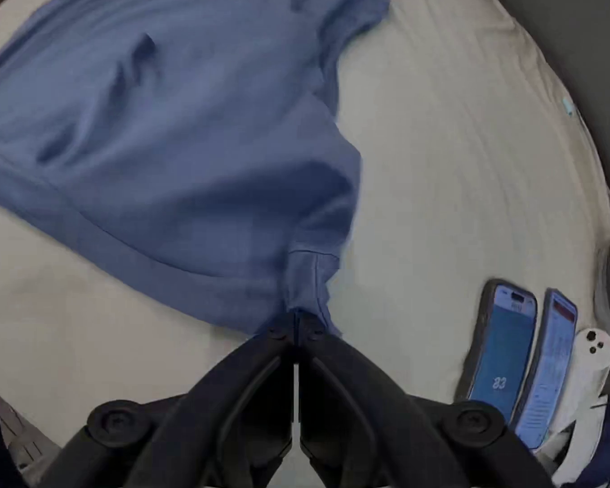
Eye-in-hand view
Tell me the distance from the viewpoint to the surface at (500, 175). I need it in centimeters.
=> around 19.2 cm
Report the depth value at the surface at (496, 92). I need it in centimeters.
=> around 22.1 cm
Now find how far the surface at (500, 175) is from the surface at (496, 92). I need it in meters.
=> around 0.135 m
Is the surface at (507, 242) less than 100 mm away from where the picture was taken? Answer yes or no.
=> no
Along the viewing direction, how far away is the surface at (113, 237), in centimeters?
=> around 12.8 cm
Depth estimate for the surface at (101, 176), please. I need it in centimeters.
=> around 12.4 cm
